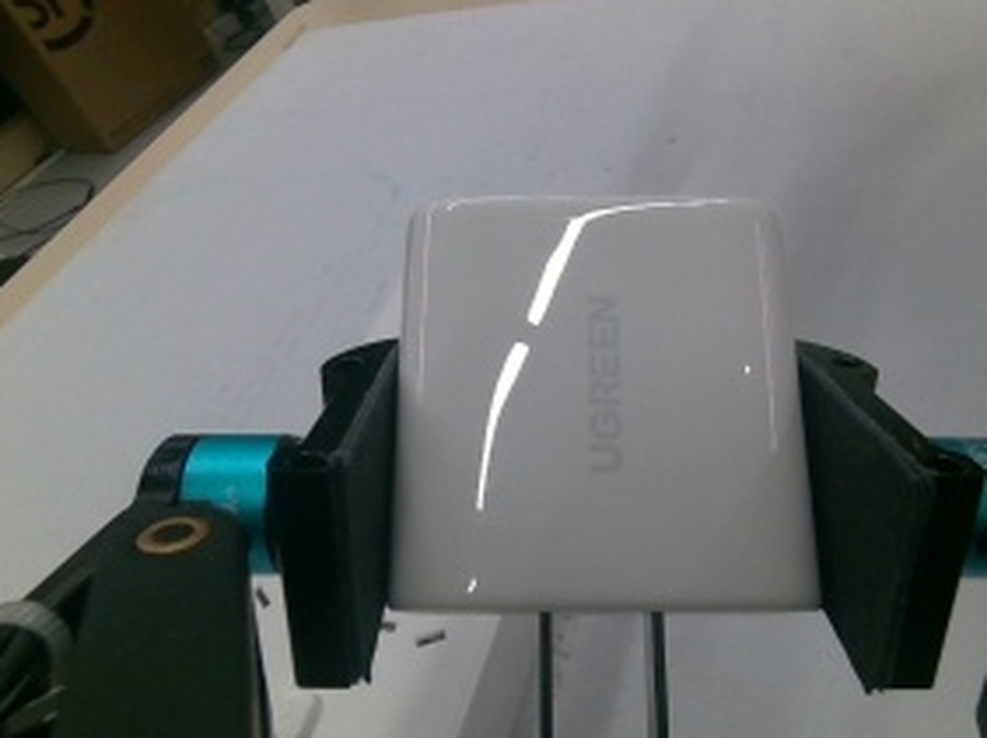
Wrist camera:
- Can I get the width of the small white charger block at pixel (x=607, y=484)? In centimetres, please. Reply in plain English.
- The real-world width of the small white charger block at pixel (x=607, y=484) is close to 4.6cm.
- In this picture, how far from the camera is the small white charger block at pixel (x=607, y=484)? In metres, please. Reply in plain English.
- Measured from the camera, the small white charger block at pixel (x=607, y=484) is 0.084m away.
